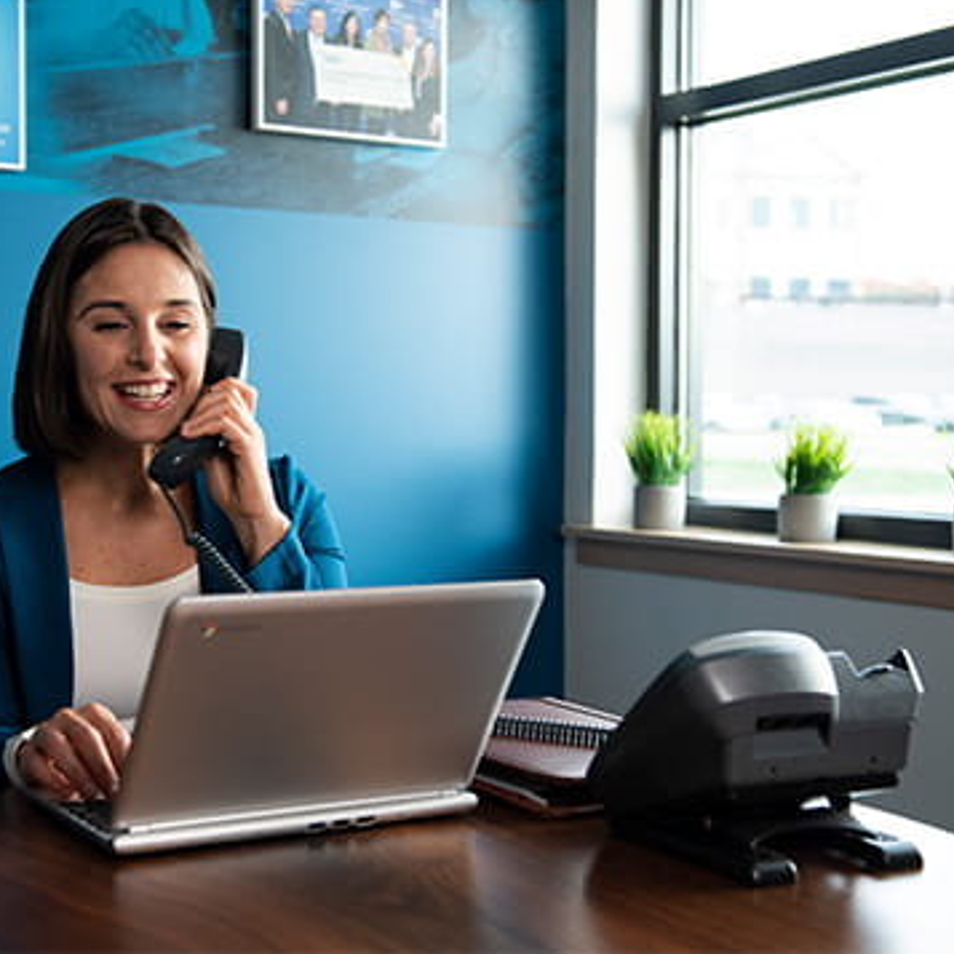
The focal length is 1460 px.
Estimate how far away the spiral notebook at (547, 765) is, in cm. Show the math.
Edge pixels: (475, 778), (599, 807)
True span ≈ 13.1 cm
Span in the image = √((599 - 475)² + (807 - 778)²) = 127 px
Distance = focal length × true span / span in the image = 1460 × 13.1 / 127 = 150.6 cm
